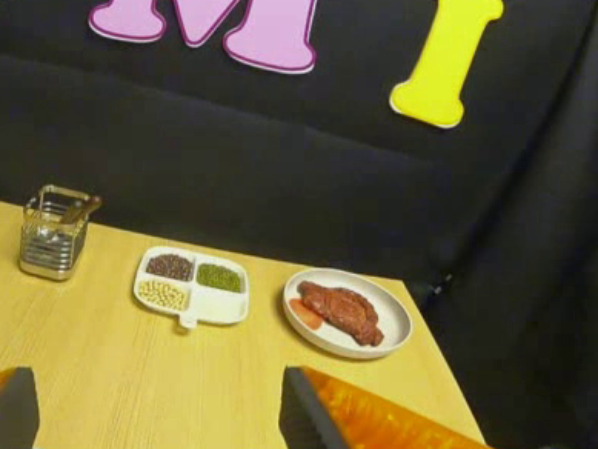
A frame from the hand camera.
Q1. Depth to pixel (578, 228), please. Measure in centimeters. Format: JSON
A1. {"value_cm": 87.8}

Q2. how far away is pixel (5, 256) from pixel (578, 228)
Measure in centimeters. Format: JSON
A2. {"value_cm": 98.8}

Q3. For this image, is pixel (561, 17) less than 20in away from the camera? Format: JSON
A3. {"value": false}

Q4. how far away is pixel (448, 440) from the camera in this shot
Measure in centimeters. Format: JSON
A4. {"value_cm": 10.8}

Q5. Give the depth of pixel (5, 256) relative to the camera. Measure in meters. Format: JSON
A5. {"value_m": 0.603}

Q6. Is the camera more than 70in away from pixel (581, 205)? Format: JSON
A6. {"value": false}

